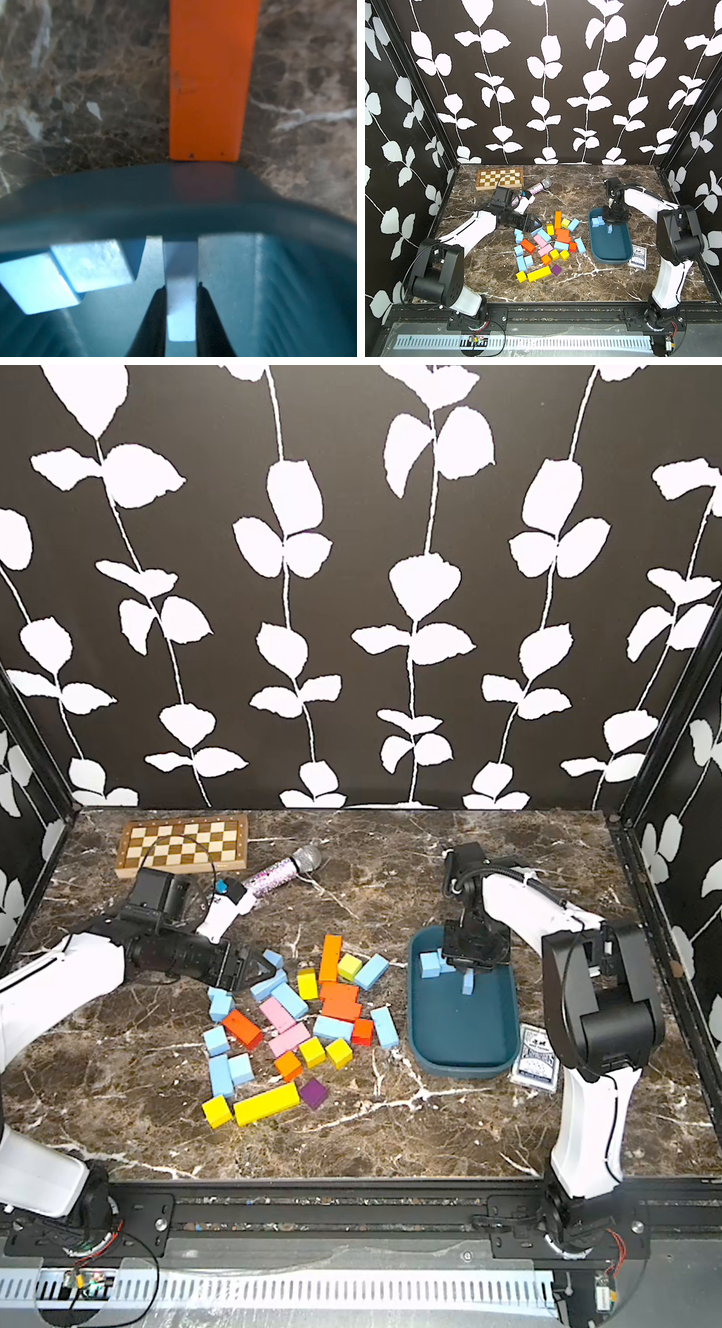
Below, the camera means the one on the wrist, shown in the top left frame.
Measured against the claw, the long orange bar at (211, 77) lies right.
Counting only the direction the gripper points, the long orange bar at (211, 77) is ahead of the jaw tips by 1.9 cm.
